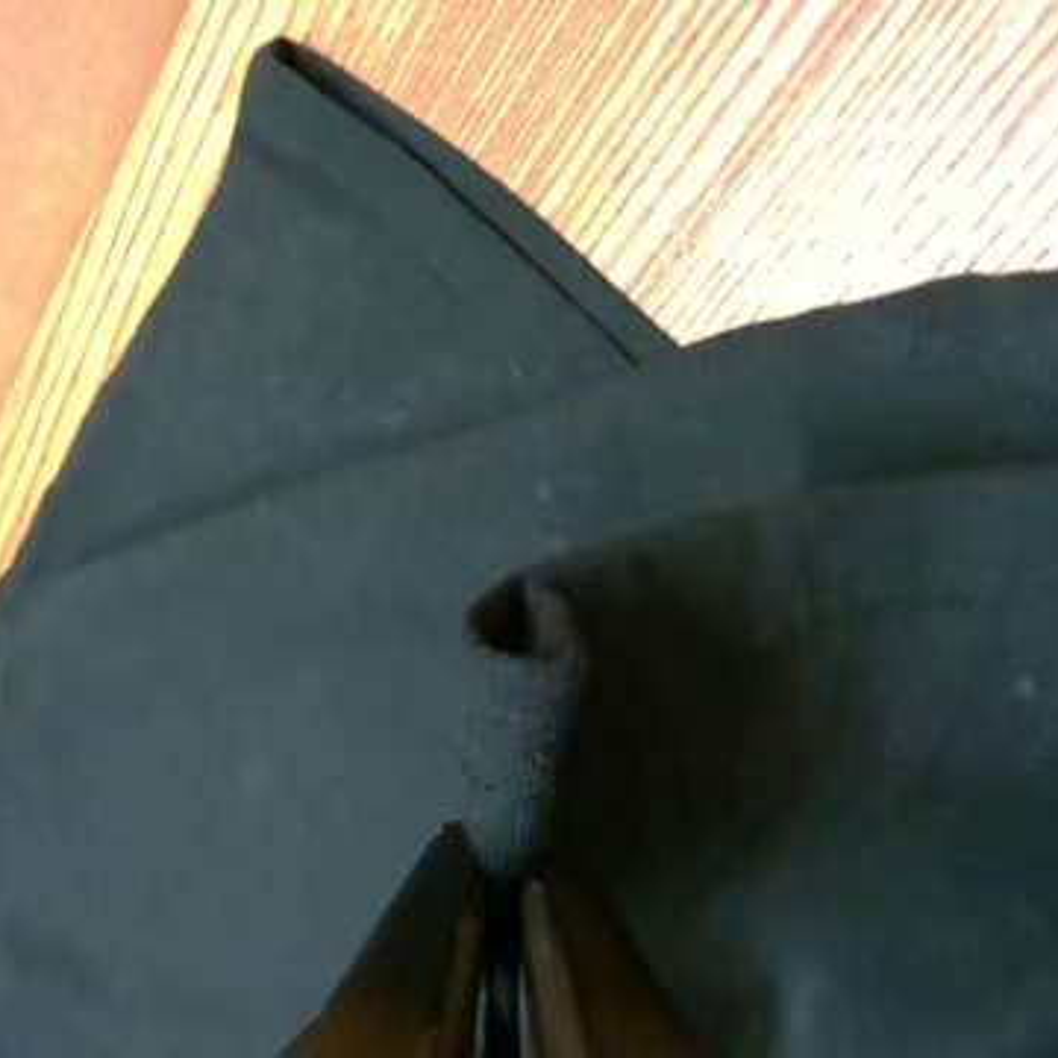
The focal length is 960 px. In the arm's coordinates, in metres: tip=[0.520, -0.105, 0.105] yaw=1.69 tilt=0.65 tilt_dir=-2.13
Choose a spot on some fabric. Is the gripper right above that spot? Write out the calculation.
Fabric: at (891, 612)
Where the gripper would land: (779, 686)
Offset right in the image ≈ 0.020 m
Offset up in the image ≈ 0.016 m
Image right, in the arm's axes = (cos(yaw), sin(yaw)) = (cos(1.69), sin(1.69)) = (-0.119, 0.993)
Image up, in the arm's axes = (-sin(yaw), cos(yaw)) = (-0.993, -0.119)
Move = offset right * image right + offset up * image up = 0.020 * (-0.119, 0.993) + 0.016 * (-0.993, -0.119) = (-0.018, 0.018) m
New position = tip + move = (0.520, -0.105) + (-0.018, 0.018) = (0.502, -0.087) m
Length of the move = sqrt((-0.018)^2 + 0.018^2) = 0.025 m
Lined up (within 0.02 m)? 0.025 >= 0.02, so no
